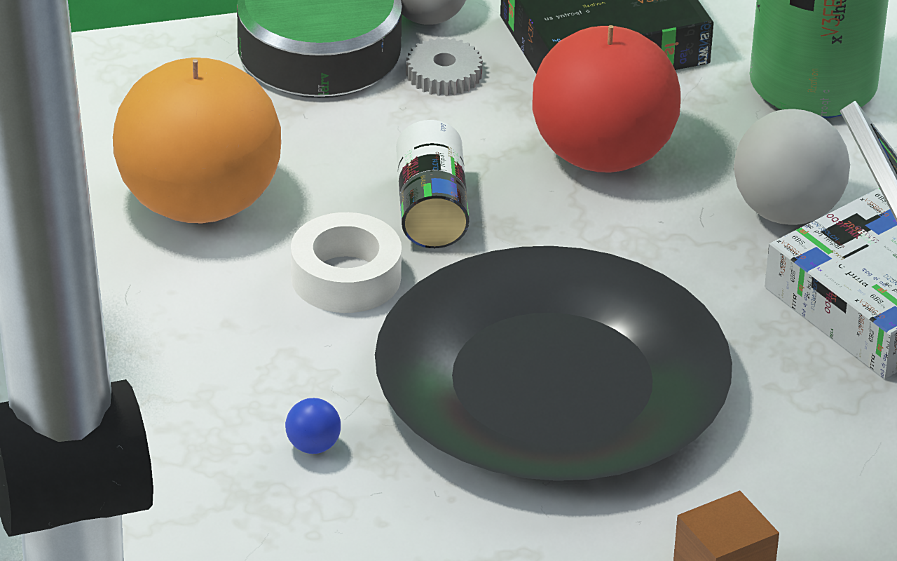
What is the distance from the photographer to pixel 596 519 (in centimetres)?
162.0

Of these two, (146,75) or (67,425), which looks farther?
(146,75)

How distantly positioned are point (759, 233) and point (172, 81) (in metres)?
0.30

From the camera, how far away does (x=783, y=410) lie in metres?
1.68

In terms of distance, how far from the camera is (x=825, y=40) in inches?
71.40

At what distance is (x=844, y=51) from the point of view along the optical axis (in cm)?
181.9

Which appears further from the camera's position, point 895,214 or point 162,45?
point 162,45

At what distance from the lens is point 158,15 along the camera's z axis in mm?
2241

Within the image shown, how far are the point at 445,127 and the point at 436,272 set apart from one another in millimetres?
95

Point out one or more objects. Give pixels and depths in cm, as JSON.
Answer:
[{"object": "box", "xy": [844, 278], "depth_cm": 170.9}, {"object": "can", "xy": [319, 43], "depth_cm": 183.4}]

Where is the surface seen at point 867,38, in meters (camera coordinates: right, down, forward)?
(0.211, -0.122, 1.822)

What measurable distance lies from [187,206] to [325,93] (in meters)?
0.14

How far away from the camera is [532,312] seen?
1722 mm

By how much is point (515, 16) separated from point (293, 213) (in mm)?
186

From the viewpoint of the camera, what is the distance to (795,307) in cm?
173.2

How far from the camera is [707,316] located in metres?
1.71

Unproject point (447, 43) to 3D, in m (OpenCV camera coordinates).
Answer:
(-0.001, -0.123, 1.881)
